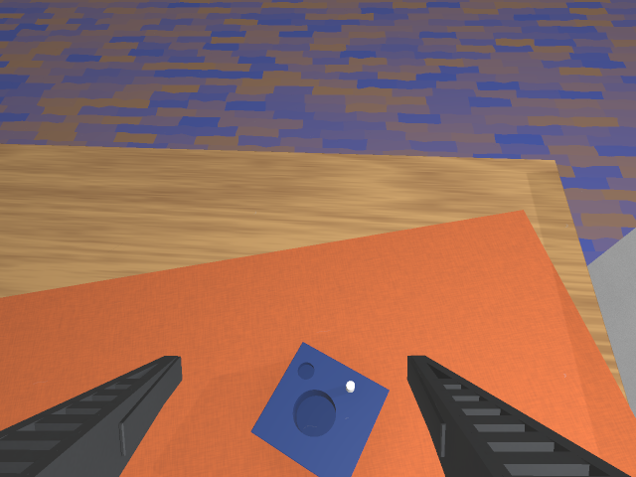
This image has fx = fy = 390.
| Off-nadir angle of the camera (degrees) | 30 |
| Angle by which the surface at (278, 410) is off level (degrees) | 0 |
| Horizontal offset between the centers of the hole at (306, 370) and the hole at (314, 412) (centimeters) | 3.5 |
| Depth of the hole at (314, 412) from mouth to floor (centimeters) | 3.4 |
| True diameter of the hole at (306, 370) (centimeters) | 1.5 |
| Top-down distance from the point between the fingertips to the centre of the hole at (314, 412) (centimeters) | 1.4 |
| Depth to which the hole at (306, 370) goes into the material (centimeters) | 0.9 |
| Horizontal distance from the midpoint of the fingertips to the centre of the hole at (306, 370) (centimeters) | 4.9 |
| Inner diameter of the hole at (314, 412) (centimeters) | 3.7 |
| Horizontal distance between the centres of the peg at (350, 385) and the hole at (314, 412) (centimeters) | 3.6 |
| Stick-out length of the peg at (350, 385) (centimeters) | 1.4 |
